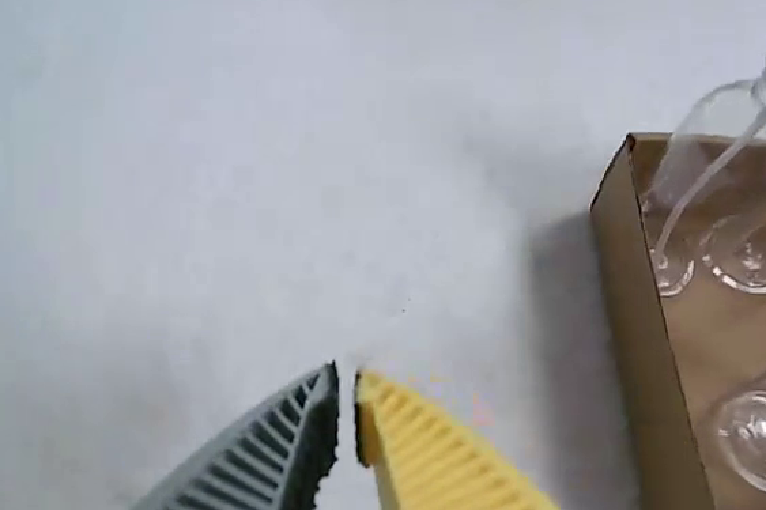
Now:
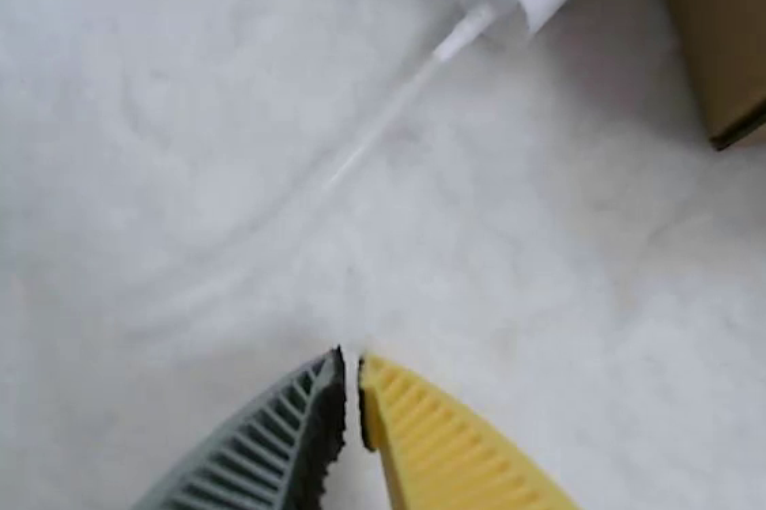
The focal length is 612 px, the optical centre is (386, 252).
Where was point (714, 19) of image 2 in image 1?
[653, 465]
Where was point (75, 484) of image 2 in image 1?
out of view
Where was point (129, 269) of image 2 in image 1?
out of view
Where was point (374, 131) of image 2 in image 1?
hidden
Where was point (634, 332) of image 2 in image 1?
out of view
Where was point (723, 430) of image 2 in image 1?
out of view
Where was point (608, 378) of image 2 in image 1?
out of view
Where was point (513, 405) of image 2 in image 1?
out of view
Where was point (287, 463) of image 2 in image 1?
on the gripper
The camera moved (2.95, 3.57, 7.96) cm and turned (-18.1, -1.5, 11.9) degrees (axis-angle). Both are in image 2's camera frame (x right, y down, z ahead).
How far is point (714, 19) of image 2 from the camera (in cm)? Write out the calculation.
In image 1: (653, 465)
Lens distortion: small
With the camera's turn undone = (653, 465) rotated by (18.1, 1.5, -11.9) degrees = (678, 208)
Parallax in y = 208 − 19 = 189 px
Pixels from centre = 208 − 252 = -44 px
Depth = (focal length × move down − pixels from centre × move ahead) / parallax = (612 × 3.57 − (-44) × 7.96) / 189 = (2184.84 − (-350.24)) / 189 = 2535.08 / 189 = 13.4 cm
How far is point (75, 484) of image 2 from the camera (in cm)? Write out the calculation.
In image 1: out of view, so can't triangulate
Estimated depth ≈ 14.9 cm
